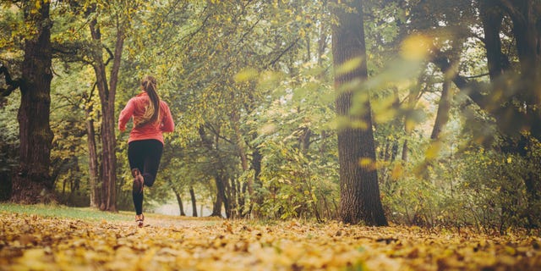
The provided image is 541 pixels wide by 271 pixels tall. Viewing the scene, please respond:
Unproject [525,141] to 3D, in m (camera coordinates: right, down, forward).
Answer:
(5.10, 0.13, 7.41)

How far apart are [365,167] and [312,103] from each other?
5132 mm

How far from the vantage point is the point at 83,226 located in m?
4.80

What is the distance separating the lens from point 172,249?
2.50 metres

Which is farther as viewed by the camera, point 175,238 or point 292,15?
point 292,15

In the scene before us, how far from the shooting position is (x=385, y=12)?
26.5 feet

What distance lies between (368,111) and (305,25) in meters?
2.29

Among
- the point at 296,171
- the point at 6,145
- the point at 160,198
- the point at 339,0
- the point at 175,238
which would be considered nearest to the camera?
the point at 175,238

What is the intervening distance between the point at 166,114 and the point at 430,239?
13.2 feet

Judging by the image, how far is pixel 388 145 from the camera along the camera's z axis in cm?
1316

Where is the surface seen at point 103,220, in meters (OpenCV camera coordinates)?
(-2.98, 1.51, 6.61)

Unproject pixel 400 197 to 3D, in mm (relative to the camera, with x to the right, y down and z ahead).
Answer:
(2615, 1252, 7465)

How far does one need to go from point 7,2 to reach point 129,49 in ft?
11.4

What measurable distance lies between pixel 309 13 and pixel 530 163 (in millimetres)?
4212

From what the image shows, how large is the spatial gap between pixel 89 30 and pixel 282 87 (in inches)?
410

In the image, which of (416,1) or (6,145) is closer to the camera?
(416,1)

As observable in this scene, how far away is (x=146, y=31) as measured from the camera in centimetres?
736

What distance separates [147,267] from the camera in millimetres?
1843

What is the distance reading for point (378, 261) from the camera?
2.02 meters

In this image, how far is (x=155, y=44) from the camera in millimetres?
8312

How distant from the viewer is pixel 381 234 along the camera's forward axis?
450cm

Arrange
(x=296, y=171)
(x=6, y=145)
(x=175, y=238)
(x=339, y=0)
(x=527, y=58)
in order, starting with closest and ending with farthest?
1. (x=175, y=238)
2. (x=339, y=0)
3. (x=296, y=171)
4. (x=527, y=58)
5. (x=6, y=145)
